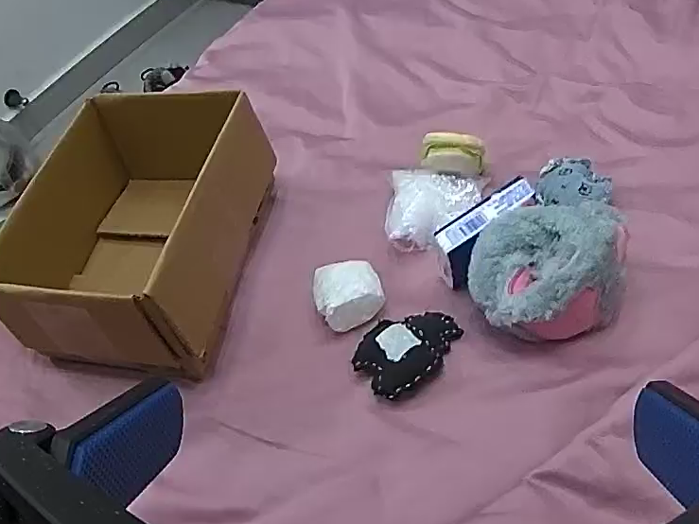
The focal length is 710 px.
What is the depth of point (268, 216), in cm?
56.2
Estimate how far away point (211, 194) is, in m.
0.475
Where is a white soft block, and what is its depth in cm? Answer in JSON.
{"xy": [349, 293], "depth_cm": 45.8}
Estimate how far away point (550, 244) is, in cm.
41.4
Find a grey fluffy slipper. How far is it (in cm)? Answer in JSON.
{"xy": [546, 275], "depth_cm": 40.0}
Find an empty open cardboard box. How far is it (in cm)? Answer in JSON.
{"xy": [129, 235], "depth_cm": 56.4}
